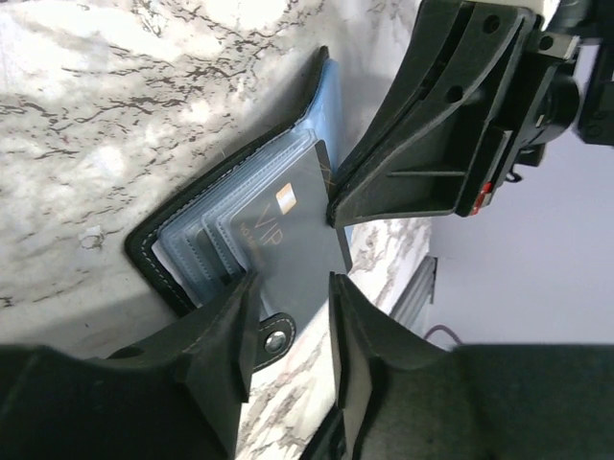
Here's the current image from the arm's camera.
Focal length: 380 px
(1) Does point <556, 258> appear deeper in the image than point <395, 344>?
Solution: Yes
(2) point <102, 161> vs point <381, 299>, which is further away
Solution: Point <381, 299>
(3) Between point <102, 161> and point <556, 258>, how far is it? Roughly is fine. Write numbers in words.
Solution: Sixty-two centimetres
(4) in the picture how much farther away point <273, 98> is than point <160, 310>
Roughly is fine. Write numbers in words.
Solution: Four centimetres
(5) Point <429, 207> — depth? Roughly is fine. Write numbers in words.
Solution: Twenty-one centimetres
